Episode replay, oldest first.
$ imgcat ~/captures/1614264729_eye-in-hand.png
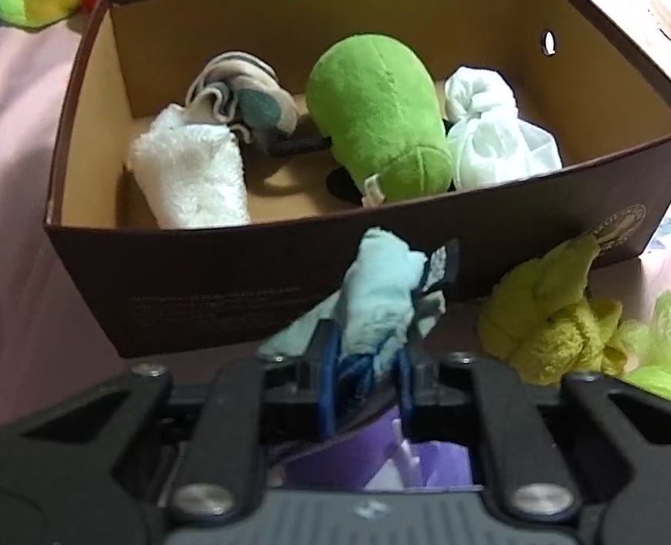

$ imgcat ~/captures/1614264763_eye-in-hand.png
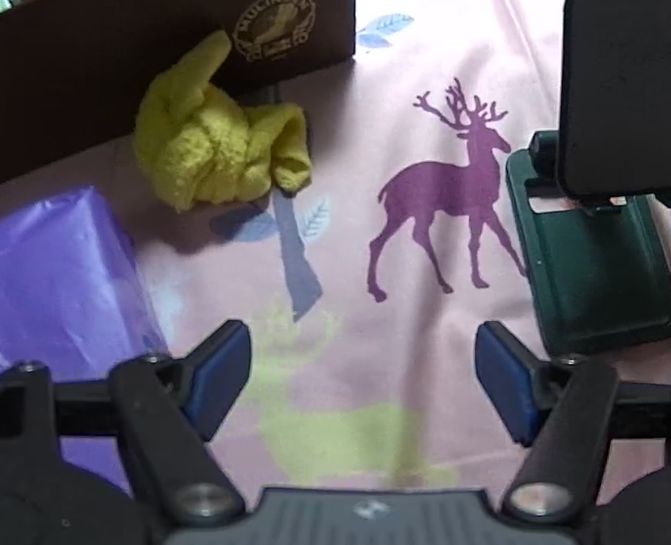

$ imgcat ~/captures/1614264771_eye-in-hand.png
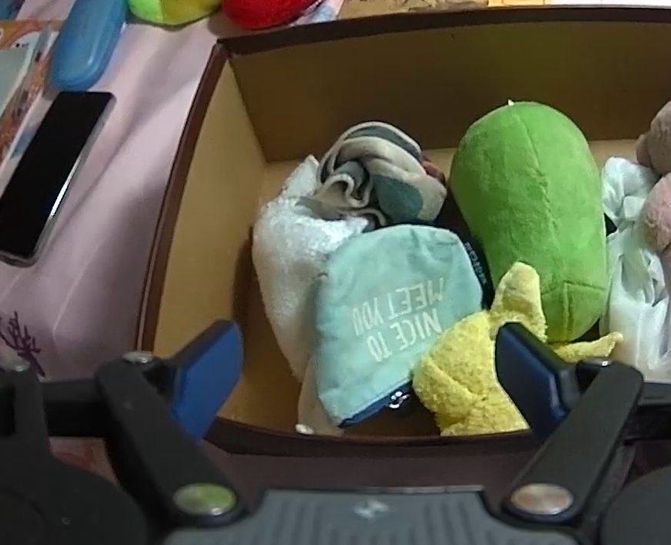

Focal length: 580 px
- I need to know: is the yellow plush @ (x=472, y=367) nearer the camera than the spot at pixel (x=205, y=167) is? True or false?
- True
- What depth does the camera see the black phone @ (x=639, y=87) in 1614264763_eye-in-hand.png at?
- 18.4 centimeters
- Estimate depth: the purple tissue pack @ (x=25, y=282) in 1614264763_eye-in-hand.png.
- 18.4 centimeters
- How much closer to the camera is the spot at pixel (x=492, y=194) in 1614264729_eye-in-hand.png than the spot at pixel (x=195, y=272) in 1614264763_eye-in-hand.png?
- 3.4 centimeters
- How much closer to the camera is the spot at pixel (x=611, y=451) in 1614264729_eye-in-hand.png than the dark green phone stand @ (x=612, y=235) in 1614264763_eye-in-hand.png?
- 18.4 centimeters
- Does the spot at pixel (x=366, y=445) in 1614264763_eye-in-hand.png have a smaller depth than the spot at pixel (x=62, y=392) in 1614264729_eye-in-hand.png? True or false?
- True
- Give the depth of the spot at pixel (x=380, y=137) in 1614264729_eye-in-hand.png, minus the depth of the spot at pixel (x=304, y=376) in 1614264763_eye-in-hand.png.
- 8.3 centimeters
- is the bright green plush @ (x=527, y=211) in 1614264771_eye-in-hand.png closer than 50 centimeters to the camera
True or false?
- True
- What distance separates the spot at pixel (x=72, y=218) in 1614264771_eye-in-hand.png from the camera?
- 42.2 centimeters
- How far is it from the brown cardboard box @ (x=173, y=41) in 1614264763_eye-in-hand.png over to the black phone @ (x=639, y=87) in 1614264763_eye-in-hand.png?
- 20.0 centimeters
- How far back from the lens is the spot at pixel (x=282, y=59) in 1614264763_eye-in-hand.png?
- 28.6 centimeters
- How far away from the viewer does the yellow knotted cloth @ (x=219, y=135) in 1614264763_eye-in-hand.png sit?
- 24.0 centimeters
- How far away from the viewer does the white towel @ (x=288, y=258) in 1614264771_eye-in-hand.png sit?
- 28.1 centimeters
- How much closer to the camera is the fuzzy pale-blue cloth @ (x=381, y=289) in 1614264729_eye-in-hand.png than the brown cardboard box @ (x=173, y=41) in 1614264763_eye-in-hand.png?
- 9.6 centimeters
